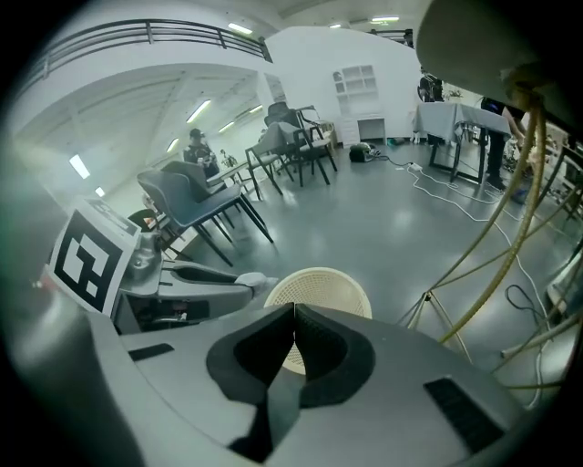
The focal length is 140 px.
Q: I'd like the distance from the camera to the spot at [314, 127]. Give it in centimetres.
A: approximately 153.6 cm
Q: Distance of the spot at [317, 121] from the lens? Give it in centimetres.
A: approximately 239.2 cm
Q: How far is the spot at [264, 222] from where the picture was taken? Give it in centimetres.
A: approximately 133.3 cm
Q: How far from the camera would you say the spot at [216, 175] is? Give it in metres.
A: approximately 2.093 m
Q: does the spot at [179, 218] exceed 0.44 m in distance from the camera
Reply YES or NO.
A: YES
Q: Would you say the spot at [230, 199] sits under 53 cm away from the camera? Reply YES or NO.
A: NO
